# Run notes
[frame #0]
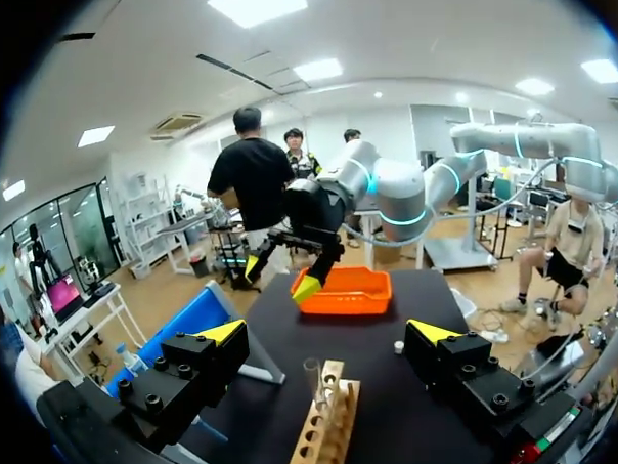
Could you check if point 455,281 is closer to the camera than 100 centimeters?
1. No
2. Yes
1. No
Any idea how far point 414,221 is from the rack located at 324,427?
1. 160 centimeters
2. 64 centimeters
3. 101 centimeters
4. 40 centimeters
4. 40 centimeters
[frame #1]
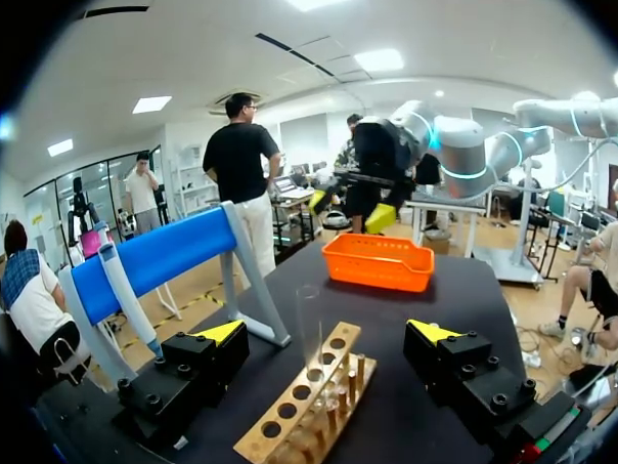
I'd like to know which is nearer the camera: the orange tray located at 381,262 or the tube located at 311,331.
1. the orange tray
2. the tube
2. the tube
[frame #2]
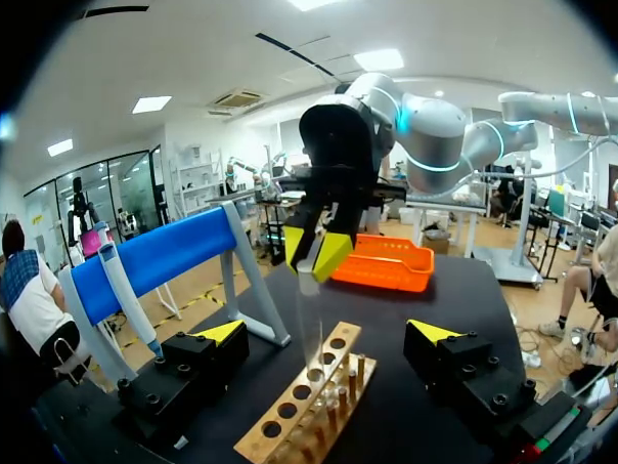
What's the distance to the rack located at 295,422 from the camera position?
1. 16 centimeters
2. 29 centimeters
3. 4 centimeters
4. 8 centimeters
1. 16 centimeters
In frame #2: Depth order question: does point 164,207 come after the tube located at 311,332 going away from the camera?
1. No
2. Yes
2. Yes
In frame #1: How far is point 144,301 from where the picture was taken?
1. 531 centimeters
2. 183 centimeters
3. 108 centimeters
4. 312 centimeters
2. 183 centimeters
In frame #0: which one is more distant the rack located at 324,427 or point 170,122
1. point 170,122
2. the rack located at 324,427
1. point 170,122
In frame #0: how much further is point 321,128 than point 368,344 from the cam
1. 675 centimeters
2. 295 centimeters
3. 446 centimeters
3. 446 centimeters
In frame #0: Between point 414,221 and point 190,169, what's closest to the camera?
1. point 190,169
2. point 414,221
2. point 414,221
